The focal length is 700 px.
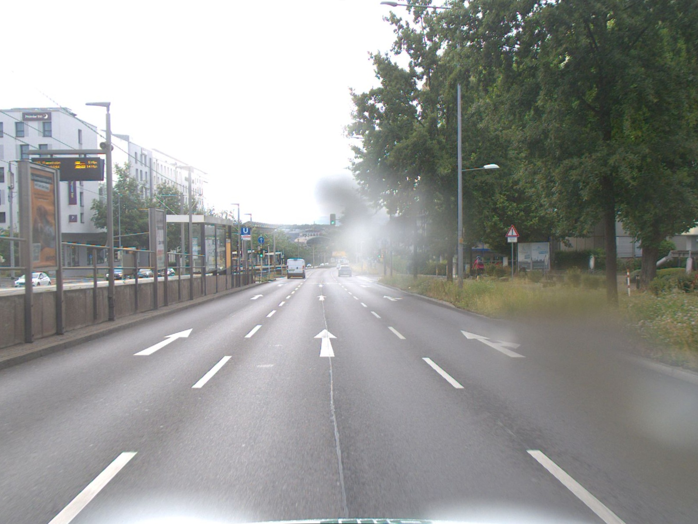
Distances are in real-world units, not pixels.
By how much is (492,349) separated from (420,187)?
64.0 feet

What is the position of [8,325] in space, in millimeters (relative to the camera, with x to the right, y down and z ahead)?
(-5594, 990, 11481)

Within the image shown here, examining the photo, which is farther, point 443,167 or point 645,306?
point 443,167

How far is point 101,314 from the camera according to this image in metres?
16.4

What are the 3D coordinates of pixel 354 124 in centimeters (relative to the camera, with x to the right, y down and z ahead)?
(28, -649, 3485)

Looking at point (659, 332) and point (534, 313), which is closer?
point (659, 332)

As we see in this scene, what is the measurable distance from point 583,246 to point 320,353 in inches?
2027

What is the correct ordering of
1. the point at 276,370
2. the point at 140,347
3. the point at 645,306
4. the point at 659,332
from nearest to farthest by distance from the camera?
the point at 276,370
the point at 659,332
the point at 140,347
the point at 645,306

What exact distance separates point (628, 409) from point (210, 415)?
173 inches

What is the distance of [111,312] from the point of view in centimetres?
1711

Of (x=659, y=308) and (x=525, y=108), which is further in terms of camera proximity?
(x=525, y=108)

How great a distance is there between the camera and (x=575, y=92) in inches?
575

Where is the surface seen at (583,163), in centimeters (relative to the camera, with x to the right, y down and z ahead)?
(486, -193, 1465)

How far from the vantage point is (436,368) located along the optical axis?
10.5m

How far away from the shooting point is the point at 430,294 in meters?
33.3

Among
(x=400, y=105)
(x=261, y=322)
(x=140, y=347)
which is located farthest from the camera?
(x=400, y=105)

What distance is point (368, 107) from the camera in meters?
34.4

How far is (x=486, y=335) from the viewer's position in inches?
616

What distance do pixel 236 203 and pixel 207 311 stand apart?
2226 cm

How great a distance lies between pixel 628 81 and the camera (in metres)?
14.3

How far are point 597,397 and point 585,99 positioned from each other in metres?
9.55

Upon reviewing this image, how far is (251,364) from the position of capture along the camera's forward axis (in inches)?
422

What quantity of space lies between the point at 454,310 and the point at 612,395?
1547 centimetres
